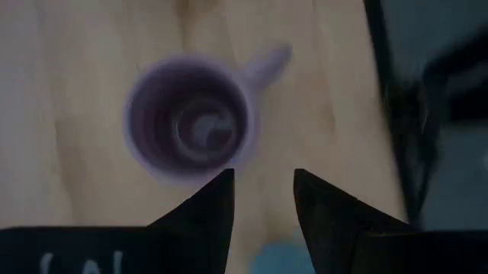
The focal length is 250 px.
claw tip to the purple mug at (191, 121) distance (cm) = 11
